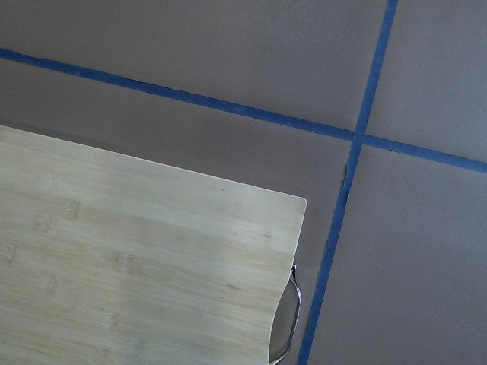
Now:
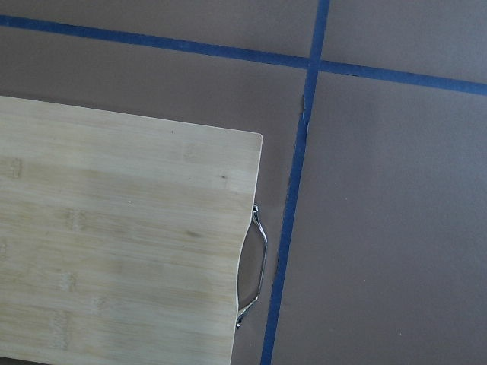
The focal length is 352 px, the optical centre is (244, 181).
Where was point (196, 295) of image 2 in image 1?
[230, 345]
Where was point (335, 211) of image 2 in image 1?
[368, 276]
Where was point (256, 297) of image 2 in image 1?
[287, 352]
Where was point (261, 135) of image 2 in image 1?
[305, 200]
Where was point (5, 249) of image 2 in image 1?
[54, 285]
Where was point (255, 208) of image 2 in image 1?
[293, 268]
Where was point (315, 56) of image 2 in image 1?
[360, 130]
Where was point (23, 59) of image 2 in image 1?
[89, 108]
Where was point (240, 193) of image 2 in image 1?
[281, 252]
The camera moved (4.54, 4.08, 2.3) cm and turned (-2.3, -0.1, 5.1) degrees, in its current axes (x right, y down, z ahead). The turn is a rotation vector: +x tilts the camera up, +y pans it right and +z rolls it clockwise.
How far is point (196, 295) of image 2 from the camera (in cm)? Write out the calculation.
Same point in image 1: (230, 345)
Lens distortion: small
With the camera's turn undone = (230, 345) rotated by (2.3, 0.1, -5.1) degrees = (245, 329)
Shift in x = 245 − 196 = 49 px
Pixels from centre = 245 − 244 = 1 px
Depth = (focal length × move right − pixels from centre × move ahead) / shift = (352 × 4.54 − 1 × 2.3) / 49 = (1598.08 − 2.3) / 49 = 1595.78 / 49 = 32.6 cm
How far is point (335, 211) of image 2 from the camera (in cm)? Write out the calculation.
Same point in image 1: (368, 276)
Lens distortion: small
With the camera's turn undone = (368, 276) rotated by (2.3, 0.1, -5.1) degrees = (375, 250)
Shift in x = 375 − 335 = 40 px
Pixels from centre = 375 − 244 = 131 px
Depth = (focal length × move right − pixels from centre × move ahead) / shift = (352 × 4.54 − 131 × 2.3) / 40 = (1598.08 − 301.3) / 40 = 1296.78 / 40 = 32.4 cm
